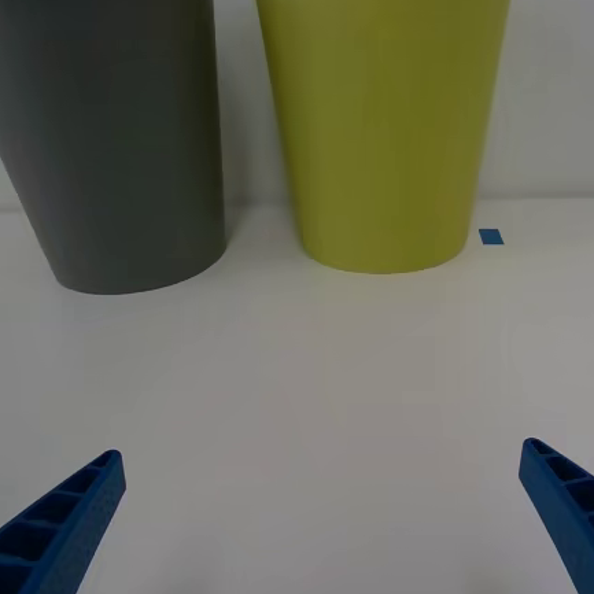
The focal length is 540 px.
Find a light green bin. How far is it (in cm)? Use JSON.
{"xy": [387, 111], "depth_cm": 37.9}
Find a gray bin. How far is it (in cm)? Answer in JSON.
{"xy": [120, 139], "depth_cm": 37.9}
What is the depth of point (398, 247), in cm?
43.8
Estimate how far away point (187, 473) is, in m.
0.270
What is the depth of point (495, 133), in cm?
56.0
